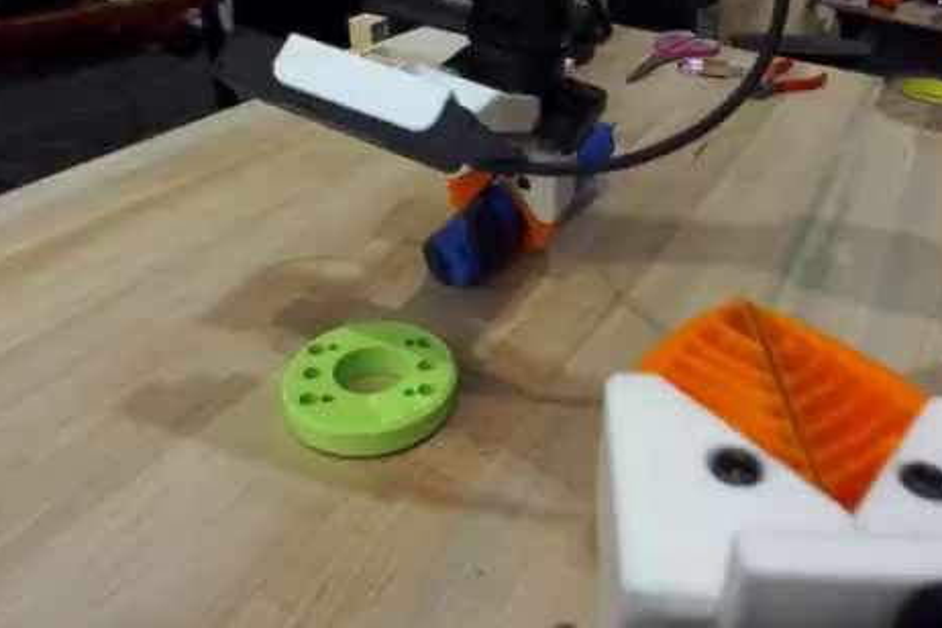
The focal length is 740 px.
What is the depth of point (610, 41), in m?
0.965
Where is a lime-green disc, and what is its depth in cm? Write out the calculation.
Location: (370, 380)
Edge pixels: (282, 389), (455, 389)
Span in pixels = 455 - 282 = 173 px
Real span ≈ 8.6 cm
Depth = focal length · real span / span in pixels = 740 · 8.6 / 173 = 36.8 cm
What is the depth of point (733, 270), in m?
0.526
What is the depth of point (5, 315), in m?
0.439
